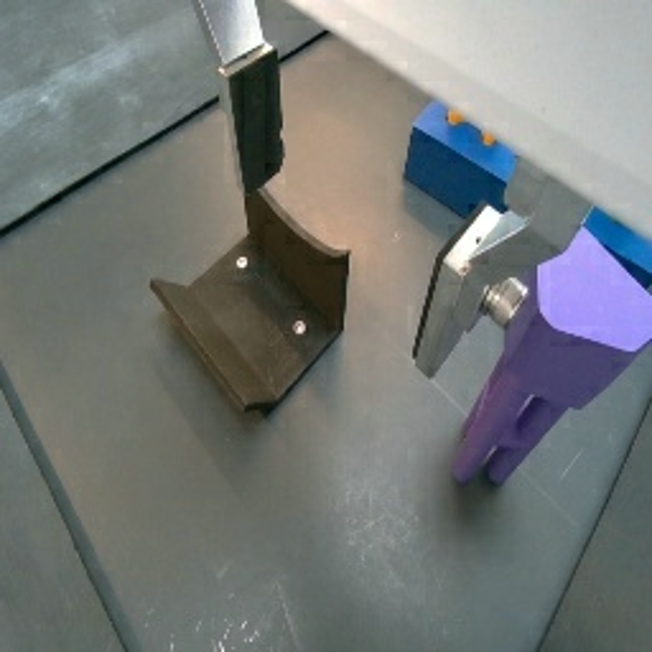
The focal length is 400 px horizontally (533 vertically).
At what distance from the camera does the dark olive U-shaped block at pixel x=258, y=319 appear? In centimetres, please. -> Roughly 34.0 cm from the viewpoint.
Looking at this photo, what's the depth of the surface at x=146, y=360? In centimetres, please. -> 33.0 cm, roughly.
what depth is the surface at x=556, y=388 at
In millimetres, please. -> The surface at x=556, y=388 sits about 188 mm away.
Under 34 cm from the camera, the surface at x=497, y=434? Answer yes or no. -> yes
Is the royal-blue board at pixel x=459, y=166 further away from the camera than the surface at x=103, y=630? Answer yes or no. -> yes
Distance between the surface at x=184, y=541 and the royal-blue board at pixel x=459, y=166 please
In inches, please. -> Straight line: 13.3 in.
